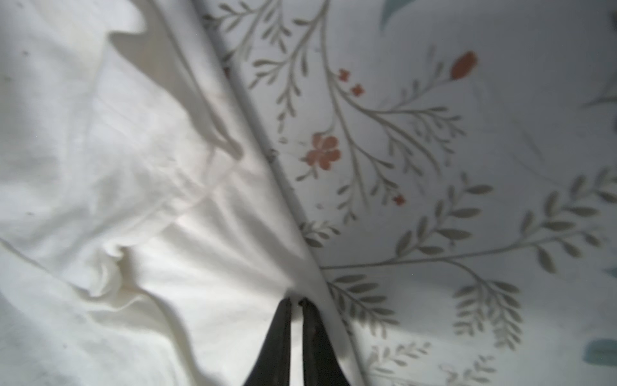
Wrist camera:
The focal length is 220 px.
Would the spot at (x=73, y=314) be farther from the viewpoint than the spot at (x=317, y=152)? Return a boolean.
true

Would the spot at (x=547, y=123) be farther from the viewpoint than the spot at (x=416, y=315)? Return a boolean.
false

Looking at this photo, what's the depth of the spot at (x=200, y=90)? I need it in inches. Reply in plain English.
The spot at (x=200, y=90) sits 3.1 in from the camera.

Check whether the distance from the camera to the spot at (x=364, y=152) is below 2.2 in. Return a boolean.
false

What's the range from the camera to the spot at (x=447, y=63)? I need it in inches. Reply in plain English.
The spot at (x=447, y=63) lies at roughly 2.7 in from the camera.

